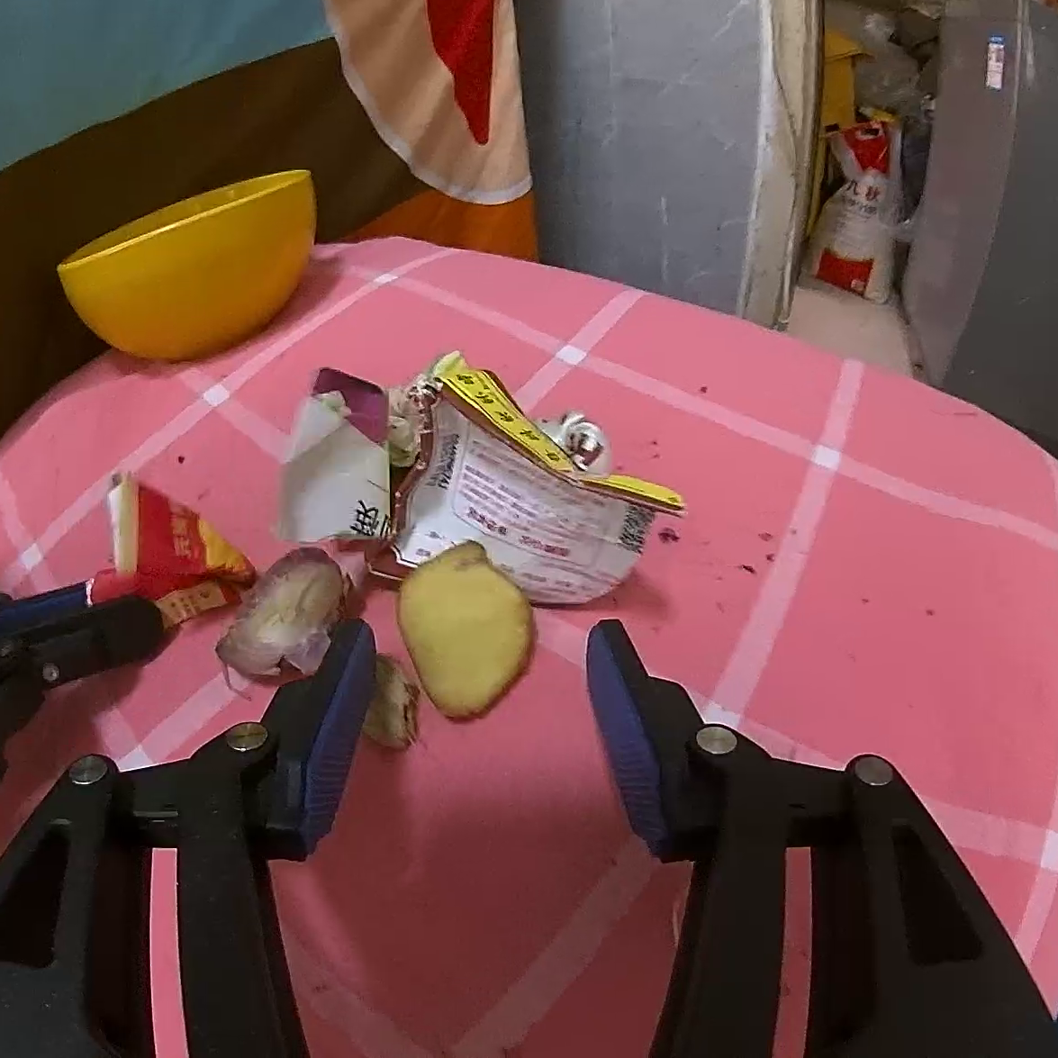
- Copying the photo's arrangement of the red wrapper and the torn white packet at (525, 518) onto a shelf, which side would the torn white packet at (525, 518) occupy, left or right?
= right
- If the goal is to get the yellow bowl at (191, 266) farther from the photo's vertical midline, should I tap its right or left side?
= right
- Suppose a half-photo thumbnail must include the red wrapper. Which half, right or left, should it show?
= left
